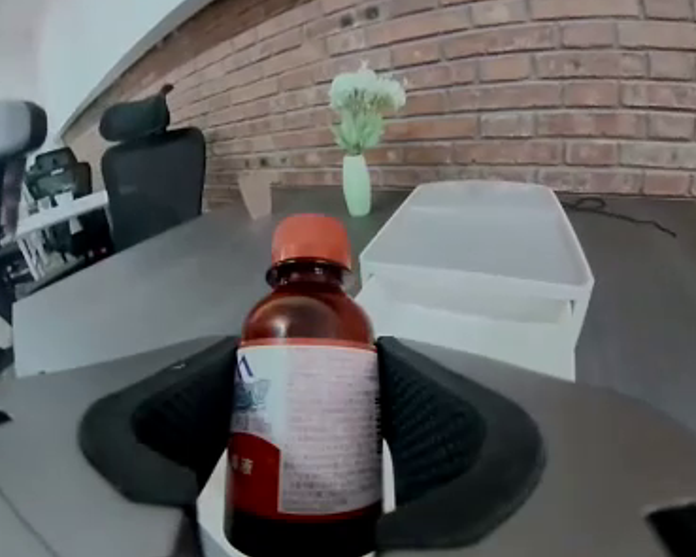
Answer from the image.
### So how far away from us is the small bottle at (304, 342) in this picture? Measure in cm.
Estimated at 8.1 centimeters.

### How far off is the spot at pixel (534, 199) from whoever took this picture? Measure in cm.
Depth: 34.7 centimeters.

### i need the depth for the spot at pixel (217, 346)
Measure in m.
About 0.085 meters from the camera.

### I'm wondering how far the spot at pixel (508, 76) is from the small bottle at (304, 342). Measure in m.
0.669 meters or so.

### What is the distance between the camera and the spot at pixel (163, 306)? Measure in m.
Estimated at 0.379 meters.

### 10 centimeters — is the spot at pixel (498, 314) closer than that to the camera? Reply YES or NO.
NO.

